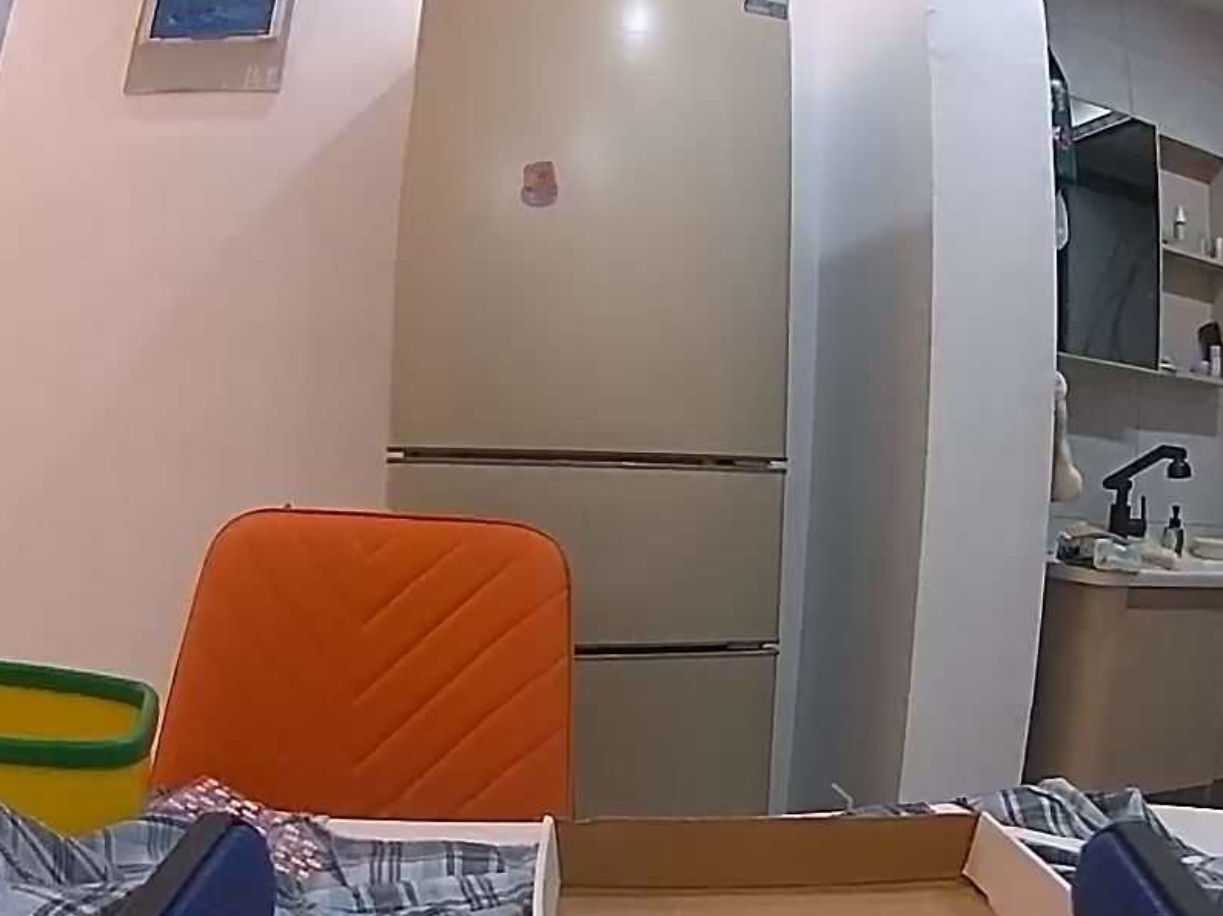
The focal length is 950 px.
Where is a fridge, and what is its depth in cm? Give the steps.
Location: (590, 379)
Edges: (395, 347), (786, 358)
Size in the image = sqrt((786 - 395)**2 + (358 - 347)**2) = 391 px
Physical size ~ 51.3 cm
Depth = focal length * physical size / size in the image = 950 * 51.3 / 391 = 124.6 cm
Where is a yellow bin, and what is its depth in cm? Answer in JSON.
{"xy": [68, 755], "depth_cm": 38.4}
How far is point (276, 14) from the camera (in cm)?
148.9
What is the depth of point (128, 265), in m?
1.48
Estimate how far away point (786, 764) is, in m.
1.88
